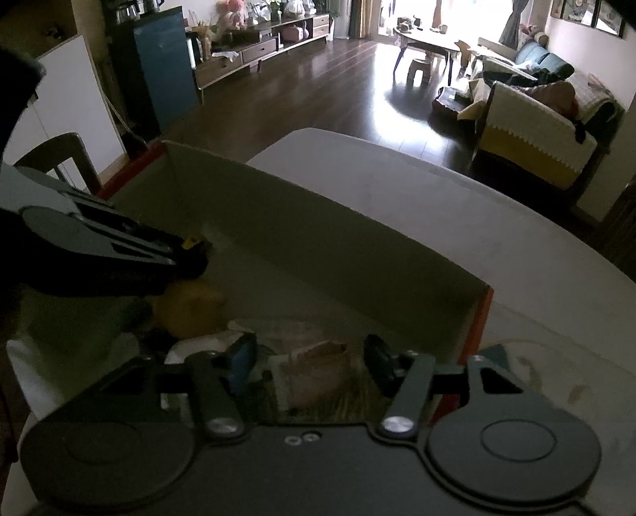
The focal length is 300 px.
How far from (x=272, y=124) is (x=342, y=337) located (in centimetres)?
192.7

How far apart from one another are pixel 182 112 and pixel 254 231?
2.12 m

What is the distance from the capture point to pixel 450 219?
0.32m

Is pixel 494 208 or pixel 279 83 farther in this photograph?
pixel 279 83

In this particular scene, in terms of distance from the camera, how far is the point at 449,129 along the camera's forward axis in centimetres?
190.6

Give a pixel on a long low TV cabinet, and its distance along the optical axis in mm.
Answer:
[262, 40], 2166 mm

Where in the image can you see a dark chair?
[59, 154]

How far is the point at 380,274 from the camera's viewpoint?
198 mm

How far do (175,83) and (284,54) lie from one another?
1831 millimetres

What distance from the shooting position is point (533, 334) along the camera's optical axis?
0.24 m

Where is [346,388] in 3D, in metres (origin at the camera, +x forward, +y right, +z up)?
(0.173, 0.020, -0.071)

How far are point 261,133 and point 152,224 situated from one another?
174.6cm

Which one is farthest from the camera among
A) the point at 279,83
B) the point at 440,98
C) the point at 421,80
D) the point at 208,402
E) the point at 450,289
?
the point at 421,80

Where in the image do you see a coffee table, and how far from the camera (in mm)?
(429,40), 2091 mm

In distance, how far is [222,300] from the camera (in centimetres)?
20.9

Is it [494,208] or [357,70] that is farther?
[357,70]

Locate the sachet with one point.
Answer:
(318, 357)

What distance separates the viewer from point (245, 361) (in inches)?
4.06

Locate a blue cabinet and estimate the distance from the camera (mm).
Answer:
(163, 67), 1418 mm

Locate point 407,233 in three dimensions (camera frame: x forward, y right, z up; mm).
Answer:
(309, 102, 43)

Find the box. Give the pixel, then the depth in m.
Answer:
(338, 246), 0.204 m

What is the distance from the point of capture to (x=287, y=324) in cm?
23.7

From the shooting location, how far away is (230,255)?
28.4 cm
